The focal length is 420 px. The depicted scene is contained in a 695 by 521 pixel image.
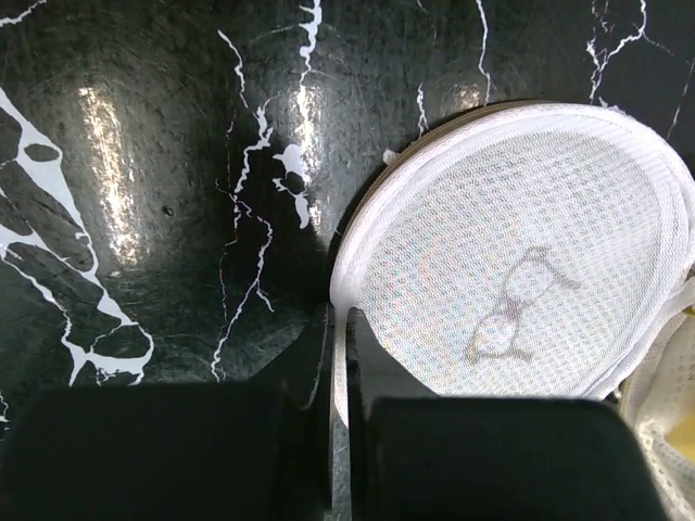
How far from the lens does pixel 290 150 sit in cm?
12.6

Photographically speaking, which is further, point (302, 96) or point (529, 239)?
point (529, 239)

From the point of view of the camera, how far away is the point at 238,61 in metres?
0.113

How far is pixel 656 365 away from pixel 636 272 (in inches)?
2.17

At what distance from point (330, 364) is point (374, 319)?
64 millimetres

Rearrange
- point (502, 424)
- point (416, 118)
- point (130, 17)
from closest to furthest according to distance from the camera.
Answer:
point (502, 424) → point (130, 17) → point (416, 118)

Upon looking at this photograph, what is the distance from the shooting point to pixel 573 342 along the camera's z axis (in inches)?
7.33

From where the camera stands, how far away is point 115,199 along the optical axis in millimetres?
119

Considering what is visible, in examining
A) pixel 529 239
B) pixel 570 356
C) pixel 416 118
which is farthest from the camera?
pixel 570 356

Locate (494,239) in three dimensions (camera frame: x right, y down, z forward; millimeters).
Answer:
(53, -9, 154)

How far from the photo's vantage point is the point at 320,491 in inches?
2.51

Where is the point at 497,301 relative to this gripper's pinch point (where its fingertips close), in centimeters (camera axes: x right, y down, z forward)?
(6.1, -0.5, 1.9)

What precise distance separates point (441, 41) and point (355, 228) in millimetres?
61

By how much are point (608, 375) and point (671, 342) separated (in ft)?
0.103

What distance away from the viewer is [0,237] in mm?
115

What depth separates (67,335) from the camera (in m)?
0.131

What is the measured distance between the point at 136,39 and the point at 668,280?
0.697 ft

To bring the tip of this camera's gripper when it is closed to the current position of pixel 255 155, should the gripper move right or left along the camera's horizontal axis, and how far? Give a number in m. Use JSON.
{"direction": "left", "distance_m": 0.025}

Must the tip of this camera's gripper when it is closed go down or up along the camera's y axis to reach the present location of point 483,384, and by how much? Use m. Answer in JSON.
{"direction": "down", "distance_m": 0.033}

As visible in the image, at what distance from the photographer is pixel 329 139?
0.419ft

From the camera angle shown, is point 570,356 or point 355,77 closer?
point 355,77

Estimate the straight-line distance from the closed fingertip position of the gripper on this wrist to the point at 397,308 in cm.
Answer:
2.2

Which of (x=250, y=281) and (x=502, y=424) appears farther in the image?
(x=250, y=281)

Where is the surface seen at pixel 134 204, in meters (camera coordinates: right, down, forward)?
(-0.062, -0.017, 0.121)

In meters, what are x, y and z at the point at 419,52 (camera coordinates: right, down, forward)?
(0.021, -0.063, 0.125)

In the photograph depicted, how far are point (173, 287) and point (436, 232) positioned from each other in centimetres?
8.9

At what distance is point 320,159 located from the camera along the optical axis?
0.130 m
